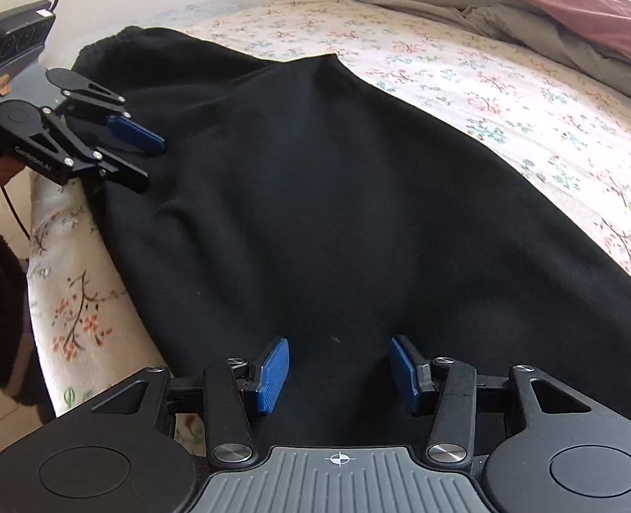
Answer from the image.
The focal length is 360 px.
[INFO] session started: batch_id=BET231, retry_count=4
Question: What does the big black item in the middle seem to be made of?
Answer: Soft woven or knit fabric

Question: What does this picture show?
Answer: It shows two grippers with blue pads around a black cloth laid out on a floral-patterned cover.

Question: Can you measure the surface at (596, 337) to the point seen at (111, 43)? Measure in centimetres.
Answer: roughly 61.7 cm

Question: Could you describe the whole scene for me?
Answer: A piece of black fabric is spread over a white surface covered in a floral print, with grey and pink fabric in the far corner. A dark gripper with blue-tipped fingers reaches in from the bottom edge, and another similar gripper is at the left, by the edge of the black fabric.

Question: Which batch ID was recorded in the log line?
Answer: The batch ID recorded was BET231.

